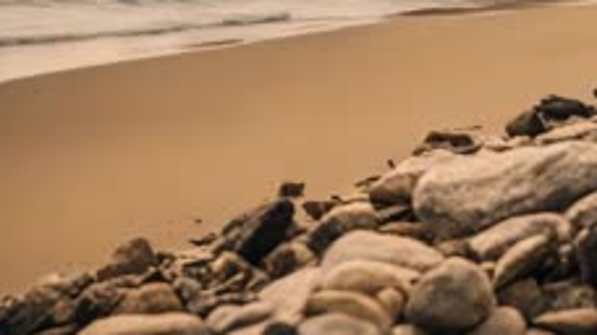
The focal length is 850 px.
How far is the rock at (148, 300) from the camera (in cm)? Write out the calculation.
Endpoints: (113, 311), (182, 304)
True size ~ 24.6 cm
Size in the image = sqrt((182 - 113)**2 + (311 - 304)**2) = 69 px
Distance = focal length * true size / size in the image = 850 * 24.6 / 69 = 303.0 cm
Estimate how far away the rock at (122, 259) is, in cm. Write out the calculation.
Endpoints: (95, 277), (154, 248)
True size ~ 27.2 cm
Size in the image = sqrt((154 - 95)**2 + (277 - 248)**2) = 66 px
Distance = focal length * true size / size in the image = 850 * 27.2 / 66 = 350.3 cm
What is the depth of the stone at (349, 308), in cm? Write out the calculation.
Endpoints: (304, 306), (391, 320)
True size ~ 27.3 cm
Size in the image = sqrt((391 - 304)**2 + (320 - 306)**2) = 88 px
Distance = focal length * true size / size in the image = 850 * 27.3 / 88 = 263.7 cm
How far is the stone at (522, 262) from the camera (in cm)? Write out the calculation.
Endpoints: (491, 280), (552, 238)
True size ~ 25.2 cm
Size in the image = sqrt((552 - 491)**2 + (280 - 238)**2) = 74 px
Distance = focal length * true size / size in the image = 850 * 25.2 / 74 = 289.5 cm
